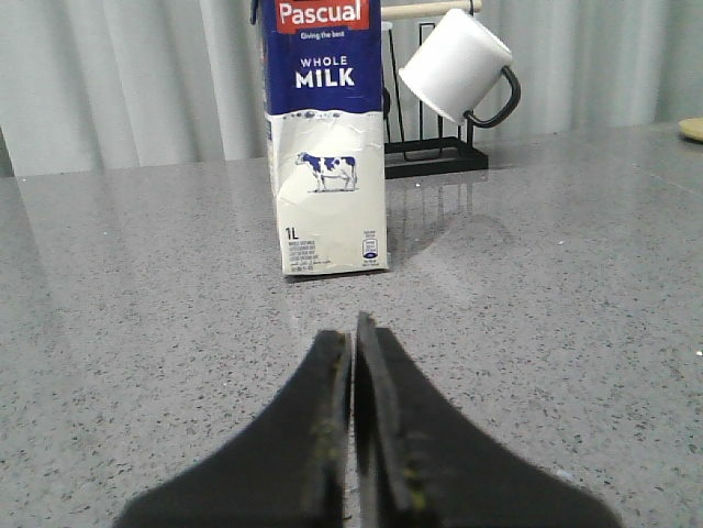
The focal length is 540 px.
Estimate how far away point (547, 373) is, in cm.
25.7
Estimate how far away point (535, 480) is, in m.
0.064
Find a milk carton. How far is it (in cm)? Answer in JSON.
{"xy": [321, 44], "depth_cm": 32.0}
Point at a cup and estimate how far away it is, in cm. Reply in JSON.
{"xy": [462, 59], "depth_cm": 53.6}
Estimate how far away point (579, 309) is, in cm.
30.9
